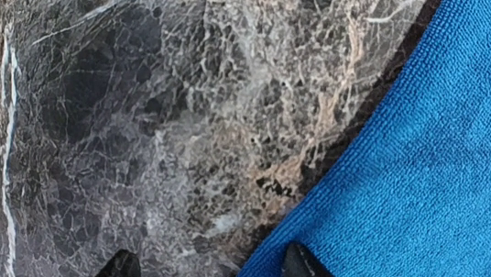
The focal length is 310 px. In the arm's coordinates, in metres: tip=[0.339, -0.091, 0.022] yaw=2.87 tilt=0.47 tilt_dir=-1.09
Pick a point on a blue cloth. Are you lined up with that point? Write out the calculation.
Blue cloth: pixel (405, 219)
Spot straight below the gripper: (222, 246)
Gap right in the picture ≈ 0.060 m
Gap up in the picture ≈ 0.015 m
Picture right, in the arm's axes = (cos(yaw), sin(yaw)) = (cos(2.87), sin(2.87)) = (-0.963, 0.268)
Picture up, in the arm's axes = (-sin(yaw), cos(yaw)) = (-0.268, -0.963)
Move = gap right * picture right + gap up * picture up = 0.060 * (-0.963, 0.268) + 0.015 * (-0.268, -0.963) = (-0.062, 0.002) m
Target = tip + move = (0.339, -0.091) + (-0.062, 0.002) = (0.277, -0.089) m
Length of the move = sqrt((-0.062)^2 + 0.002^2) = 0.062 m
Lined up (within 0.02 m)? 0.062 >= 0.02, so no
